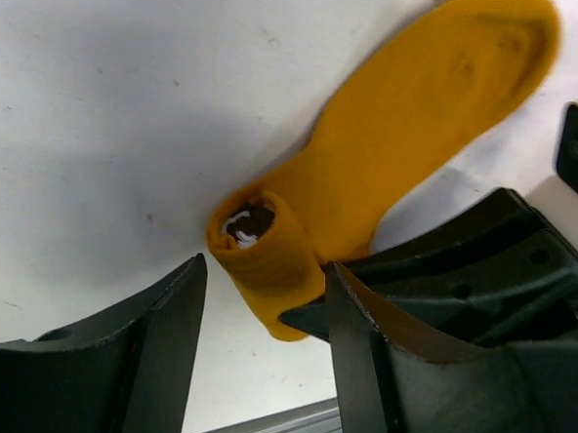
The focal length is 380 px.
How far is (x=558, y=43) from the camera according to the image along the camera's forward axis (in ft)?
0.63

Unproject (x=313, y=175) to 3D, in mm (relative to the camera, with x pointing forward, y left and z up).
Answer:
(172, -11, 19)

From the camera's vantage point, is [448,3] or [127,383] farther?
[448,3]

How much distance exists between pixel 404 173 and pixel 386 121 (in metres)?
0.04

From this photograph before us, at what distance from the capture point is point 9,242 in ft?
0.42

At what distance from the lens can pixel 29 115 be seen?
0.11m

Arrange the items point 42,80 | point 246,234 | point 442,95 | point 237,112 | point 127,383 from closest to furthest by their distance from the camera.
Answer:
point 127,383
point 42,80
point 237,112
point 246,234
point 442,95

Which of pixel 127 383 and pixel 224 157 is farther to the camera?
pixel 224 157

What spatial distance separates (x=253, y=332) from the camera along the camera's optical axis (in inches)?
8.77

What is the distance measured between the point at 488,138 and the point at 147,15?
20.8 centimetres

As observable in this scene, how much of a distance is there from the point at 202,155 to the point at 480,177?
19.7 centimetres

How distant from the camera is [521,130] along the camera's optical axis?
251 millimetres

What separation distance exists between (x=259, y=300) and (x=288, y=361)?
0.11 meters

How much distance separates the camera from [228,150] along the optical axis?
147 mm

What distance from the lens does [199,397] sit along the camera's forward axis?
23.3 cm

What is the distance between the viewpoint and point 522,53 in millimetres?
191

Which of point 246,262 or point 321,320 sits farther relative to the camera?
point 321,320

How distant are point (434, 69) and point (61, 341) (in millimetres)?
173

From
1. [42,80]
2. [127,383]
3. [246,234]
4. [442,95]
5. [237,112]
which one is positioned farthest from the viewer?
[442,95]

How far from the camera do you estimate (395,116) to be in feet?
0.58

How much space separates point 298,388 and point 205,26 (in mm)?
263

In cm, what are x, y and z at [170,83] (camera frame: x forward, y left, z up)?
(12.2, 3.8, 4.3)

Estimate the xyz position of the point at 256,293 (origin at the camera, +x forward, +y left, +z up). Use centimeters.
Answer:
(17.0, 1.5, -3.4)
